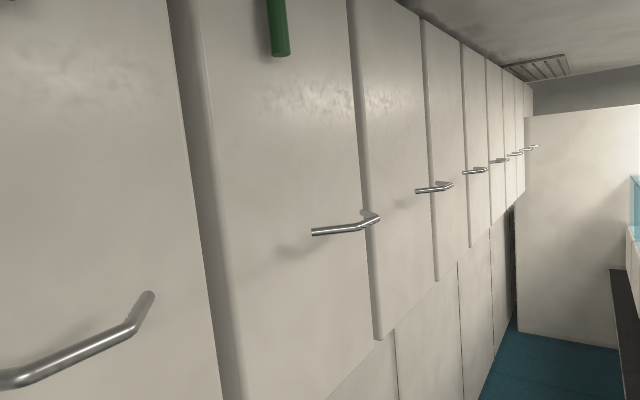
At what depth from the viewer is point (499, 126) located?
310.1 cm

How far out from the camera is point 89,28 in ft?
1.828

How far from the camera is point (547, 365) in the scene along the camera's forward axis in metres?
3.984

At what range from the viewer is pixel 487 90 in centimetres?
274.4

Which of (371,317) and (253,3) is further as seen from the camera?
(371,317)

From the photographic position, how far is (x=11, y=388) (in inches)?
13.57

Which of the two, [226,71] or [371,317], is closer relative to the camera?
[226,71]

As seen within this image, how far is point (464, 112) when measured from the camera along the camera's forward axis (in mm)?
2256

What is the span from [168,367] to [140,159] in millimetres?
364

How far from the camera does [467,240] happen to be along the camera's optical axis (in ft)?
7.489

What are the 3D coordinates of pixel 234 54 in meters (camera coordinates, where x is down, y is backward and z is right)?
(-0.303, -0.785, -0.178)

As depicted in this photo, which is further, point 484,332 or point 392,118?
point 484,332

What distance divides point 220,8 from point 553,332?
5.132 metres

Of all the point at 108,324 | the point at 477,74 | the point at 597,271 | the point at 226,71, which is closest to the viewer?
the point at 108,324

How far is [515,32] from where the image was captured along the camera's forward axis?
2567mm

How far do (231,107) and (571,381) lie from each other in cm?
440.8

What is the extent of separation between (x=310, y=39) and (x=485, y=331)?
3746mm

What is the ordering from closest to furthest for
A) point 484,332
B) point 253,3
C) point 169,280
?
point 169,280 → point 253,3 → point 484,332

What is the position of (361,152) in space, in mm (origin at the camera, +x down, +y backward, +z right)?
(-159, -1266, 139)

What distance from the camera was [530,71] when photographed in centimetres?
411.3

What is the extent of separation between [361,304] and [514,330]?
4.403m

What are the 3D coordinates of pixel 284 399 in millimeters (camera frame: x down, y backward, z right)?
(482, -912, -86)

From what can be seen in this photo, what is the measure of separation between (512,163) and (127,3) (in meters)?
3.712
